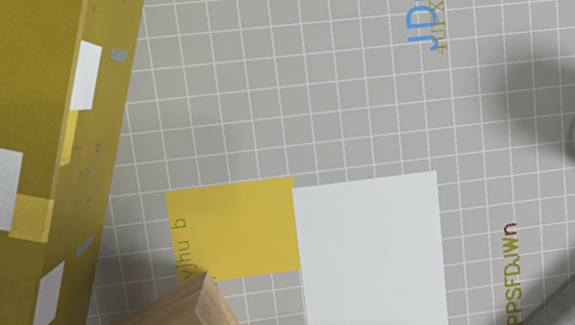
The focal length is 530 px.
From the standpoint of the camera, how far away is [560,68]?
178 mm

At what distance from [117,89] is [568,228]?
158mm

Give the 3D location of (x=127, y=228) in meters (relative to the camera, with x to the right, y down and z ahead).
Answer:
(-0.052, 0.021, 0.177)

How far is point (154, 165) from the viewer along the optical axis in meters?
0.175

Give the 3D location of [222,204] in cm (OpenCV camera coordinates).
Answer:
(-2.1, 1.4, 17.8)

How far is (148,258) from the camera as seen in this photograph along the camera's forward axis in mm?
179

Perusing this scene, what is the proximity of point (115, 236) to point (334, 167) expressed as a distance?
0.075 metres

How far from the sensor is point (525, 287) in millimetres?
186

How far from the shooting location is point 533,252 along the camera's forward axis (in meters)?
0.185

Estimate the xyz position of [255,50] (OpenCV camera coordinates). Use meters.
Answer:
(-0.010, -0.036, 0.173)

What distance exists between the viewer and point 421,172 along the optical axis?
0.180m

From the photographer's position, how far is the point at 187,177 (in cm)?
17.6

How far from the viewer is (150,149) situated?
0.175 metres

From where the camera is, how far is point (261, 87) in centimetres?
17.4
